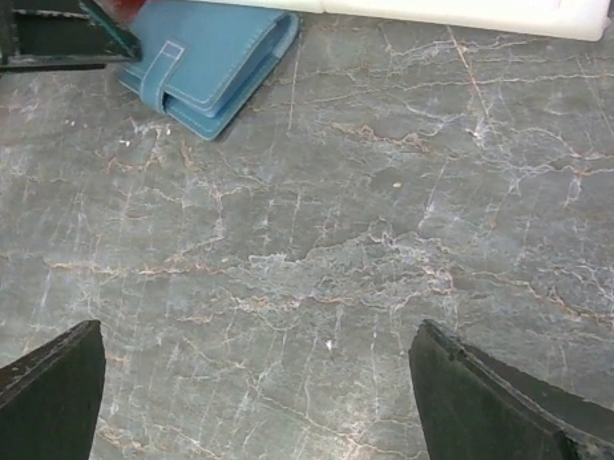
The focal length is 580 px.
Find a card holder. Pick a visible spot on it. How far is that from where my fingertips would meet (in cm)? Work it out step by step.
Where the fingertips would meet: pixel (256, 331), depth ≈ 15.0 cm
Card holder: pixel (213, 45), depth ≈ 30.4 cm
Forward = object depth - fingertip depth = 30.4 - 15.0 = 15.4 cm
Right of the fingertips ≈ -2.5 cm
Down from the fingertips ≈ -13.4 cm
Distance = √(forward² + right² + down²) = √(15.4² + (-2.5)² + (-13.4)²) = 20.6 cm
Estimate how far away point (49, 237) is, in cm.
35.8
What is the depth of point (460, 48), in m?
0.257
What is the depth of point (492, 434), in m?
0.097
